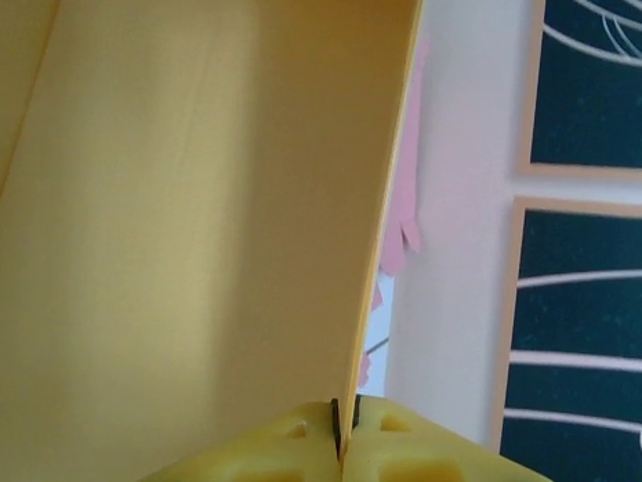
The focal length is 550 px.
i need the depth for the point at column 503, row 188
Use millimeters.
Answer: About 527 mm.
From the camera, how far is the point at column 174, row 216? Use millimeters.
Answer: About 135 mm.
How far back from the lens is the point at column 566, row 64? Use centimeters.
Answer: About 50.4 cm.
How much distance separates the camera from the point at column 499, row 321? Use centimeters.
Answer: About 53.0 cm.
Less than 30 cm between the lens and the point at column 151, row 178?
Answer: Yes.
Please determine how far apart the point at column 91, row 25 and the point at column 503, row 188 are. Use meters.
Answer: About 0.453 m.
